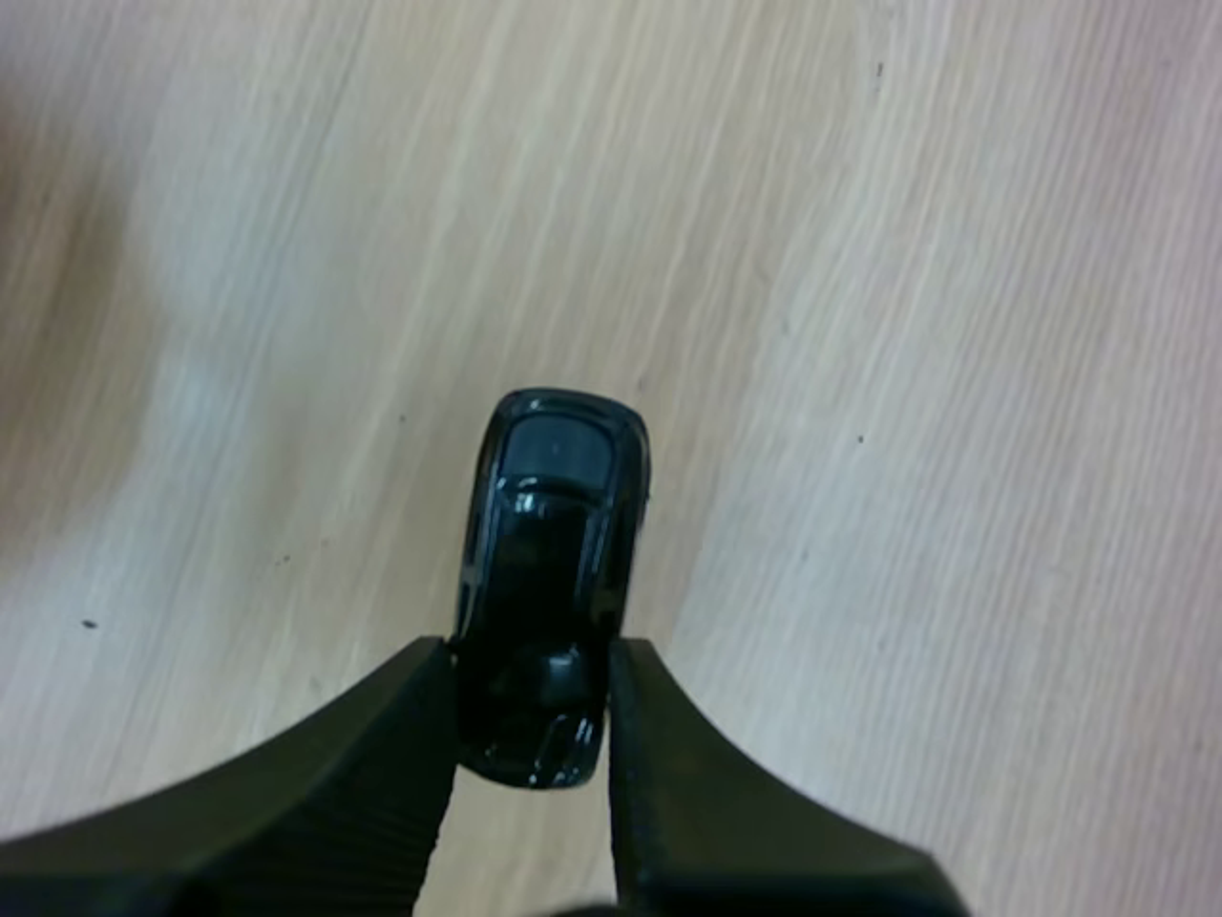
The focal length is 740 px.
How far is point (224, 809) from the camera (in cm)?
6.2
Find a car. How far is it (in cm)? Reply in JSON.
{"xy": [550, 575], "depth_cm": 11.7}
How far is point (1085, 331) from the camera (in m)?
0.18
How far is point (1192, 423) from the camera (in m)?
0.18
